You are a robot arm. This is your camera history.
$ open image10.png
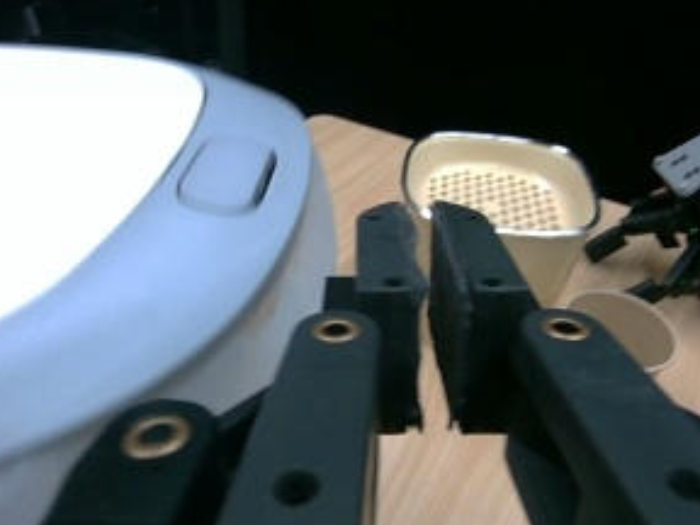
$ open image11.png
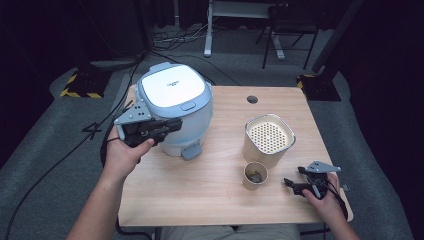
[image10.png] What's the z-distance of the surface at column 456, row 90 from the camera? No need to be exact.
1032 mm.

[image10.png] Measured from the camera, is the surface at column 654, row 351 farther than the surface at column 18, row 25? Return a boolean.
False

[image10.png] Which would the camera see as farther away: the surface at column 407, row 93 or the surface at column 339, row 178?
The surface at column 407, row 93.

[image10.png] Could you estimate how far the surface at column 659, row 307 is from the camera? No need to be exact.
462 mm.

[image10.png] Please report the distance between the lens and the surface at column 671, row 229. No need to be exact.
460 mm.

